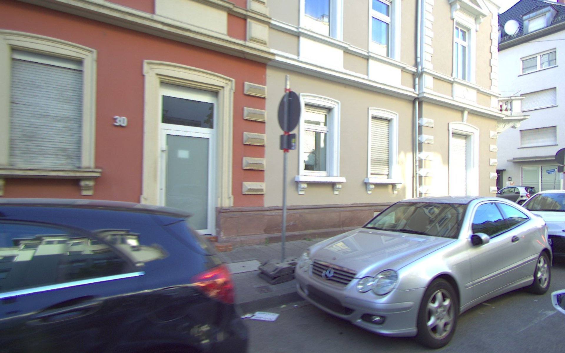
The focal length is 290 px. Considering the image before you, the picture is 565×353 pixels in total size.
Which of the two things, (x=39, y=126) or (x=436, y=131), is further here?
(x=436, y=131)

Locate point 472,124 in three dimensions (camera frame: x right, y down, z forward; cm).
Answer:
(725, -202, 1116)

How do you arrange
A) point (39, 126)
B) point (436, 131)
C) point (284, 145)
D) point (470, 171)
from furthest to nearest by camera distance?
point (470, 171), point (436, 131), point (39, 126), point (284, 145)

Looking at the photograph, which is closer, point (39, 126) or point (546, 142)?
point (39, 126)

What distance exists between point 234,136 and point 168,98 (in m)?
2.28

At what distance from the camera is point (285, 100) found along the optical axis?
4367 millimetres

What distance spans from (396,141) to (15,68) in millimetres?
9116

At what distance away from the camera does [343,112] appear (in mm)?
7978

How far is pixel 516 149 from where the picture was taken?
2276cm

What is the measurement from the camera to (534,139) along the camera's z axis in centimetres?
2192

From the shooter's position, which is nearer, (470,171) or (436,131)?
(436,131)

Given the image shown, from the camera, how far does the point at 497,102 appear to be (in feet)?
40.5

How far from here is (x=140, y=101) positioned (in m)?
5.37

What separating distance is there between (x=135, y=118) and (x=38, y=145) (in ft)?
4.94

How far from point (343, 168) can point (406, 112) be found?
3.24 meters

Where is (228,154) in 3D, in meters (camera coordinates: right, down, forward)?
(-1.22, -0.50, 6.24)

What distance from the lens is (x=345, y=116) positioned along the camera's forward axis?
8.05m

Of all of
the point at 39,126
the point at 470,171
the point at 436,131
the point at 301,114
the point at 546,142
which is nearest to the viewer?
the point at 39,126

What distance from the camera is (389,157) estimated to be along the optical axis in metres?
9.09

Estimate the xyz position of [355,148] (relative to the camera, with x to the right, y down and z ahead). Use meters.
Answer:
(2.03, -0.82, 8.26)

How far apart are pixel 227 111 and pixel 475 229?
16.1 ft

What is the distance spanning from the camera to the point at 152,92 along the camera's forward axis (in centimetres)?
554

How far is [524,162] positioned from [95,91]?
2775 centimetres
